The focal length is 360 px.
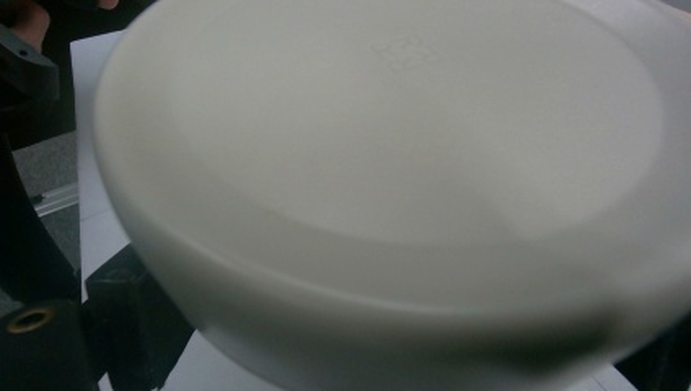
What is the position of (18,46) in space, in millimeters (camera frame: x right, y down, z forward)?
(-143, -65, 155)

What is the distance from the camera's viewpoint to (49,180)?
1.28 m

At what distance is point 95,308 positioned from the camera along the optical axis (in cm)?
6.3

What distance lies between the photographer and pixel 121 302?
63 millimetres

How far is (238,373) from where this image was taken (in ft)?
0.53

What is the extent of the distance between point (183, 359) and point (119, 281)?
5.01 inches

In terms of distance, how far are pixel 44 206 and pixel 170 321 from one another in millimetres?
1506

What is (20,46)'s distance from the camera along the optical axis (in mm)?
156

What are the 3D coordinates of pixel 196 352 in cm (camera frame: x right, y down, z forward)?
(-7.1, 7.5, 16.8)

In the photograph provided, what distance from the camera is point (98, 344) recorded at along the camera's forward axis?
2.53 inches

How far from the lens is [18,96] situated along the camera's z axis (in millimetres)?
154

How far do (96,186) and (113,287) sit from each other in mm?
221

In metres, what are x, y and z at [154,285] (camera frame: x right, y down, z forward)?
(-0.037, 0.018, 0.069)

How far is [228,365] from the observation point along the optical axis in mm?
164

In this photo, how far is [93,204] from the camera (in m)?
0.23

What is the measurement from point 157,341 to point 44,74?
151mm

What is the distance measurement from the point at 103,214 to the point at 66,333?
0.20 m
